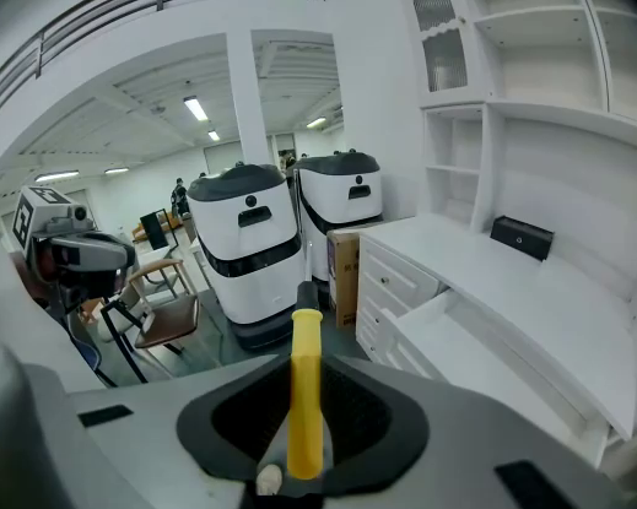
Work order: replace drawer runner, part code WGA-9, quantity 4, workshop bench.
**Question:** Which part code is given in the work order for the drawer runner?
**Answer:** WGA-9

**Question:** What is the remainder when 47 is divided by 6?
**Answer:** The remainder is 5.

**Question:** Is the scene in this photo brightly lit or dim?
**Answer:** Bright

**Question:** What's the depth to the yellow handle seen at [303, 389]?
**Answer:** about 92 mm

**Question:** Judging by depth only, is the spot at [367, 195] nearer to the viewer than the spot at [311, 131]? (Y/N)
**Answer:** Y

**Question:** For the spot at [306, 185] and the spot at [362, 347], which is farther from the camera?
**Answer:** the spot at [306, 185]

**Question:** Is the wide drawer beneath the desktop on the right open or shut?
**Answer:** The wide drawer is open.

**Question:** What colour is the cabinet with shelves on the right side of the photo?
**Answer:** White

